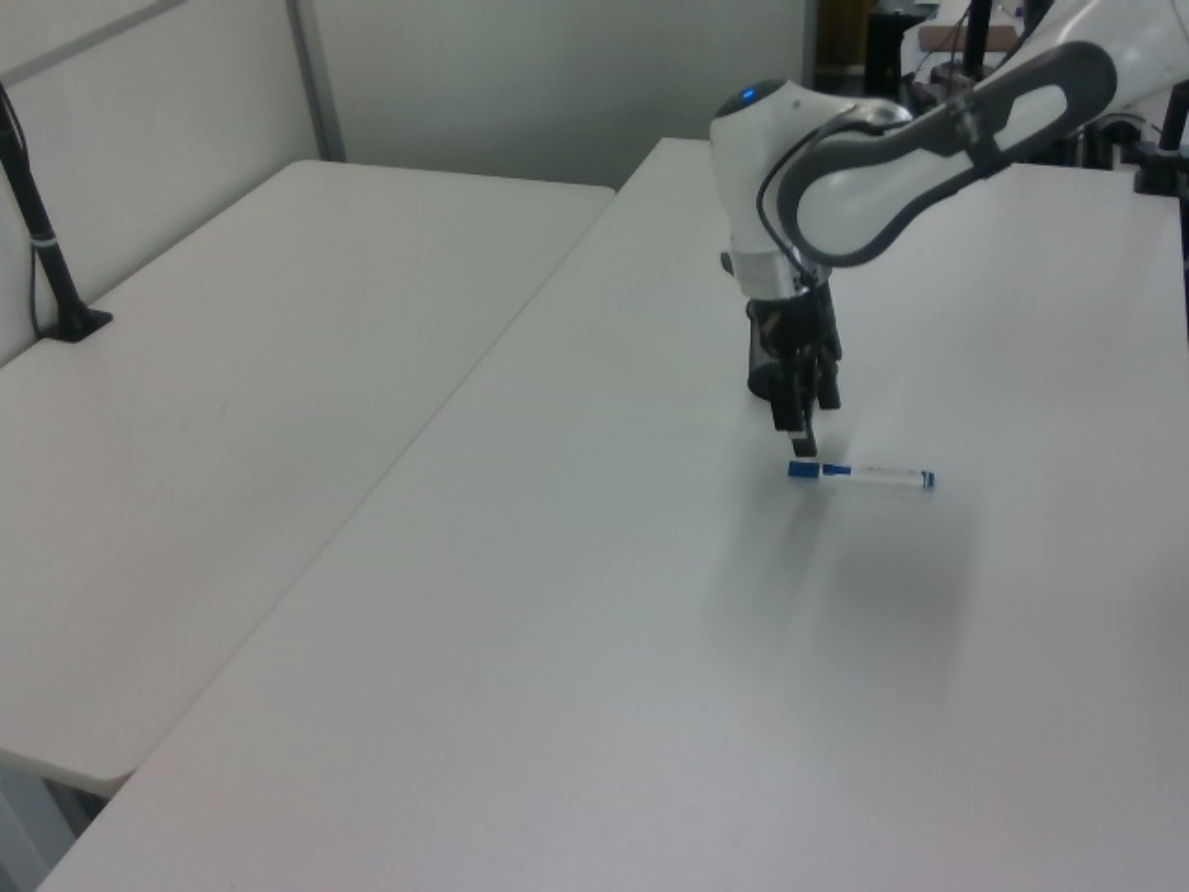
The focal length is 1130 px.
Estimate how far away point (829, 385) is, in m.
1.168
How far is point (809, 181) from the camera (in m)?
0.888
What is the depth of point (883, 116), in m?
0.949
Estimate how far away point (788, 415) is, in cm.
109.6
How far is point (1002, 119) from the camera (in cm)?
83.0
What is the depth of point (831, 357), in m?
1.134
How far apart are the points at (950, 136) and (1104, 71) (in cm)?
11.1
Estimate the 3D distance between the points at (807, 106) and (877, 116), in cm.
6.0
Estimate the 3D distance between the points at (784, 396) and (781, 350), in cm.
4.5
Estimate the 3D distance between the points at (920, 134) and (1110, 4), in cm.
15.3
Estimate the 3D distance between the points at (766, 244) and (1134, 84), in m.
0.316
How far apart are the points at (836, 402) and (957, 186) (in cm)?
34.9
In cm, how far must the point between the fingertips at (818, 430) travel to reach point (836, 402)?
4.4
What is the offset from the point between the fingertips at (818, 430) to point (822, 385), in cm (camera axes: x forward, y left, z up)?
1.9, -0.8, 4.6
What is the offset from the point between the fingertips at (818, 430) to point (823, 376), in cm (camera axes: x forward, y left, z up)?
1.3, -0.8, 5.6
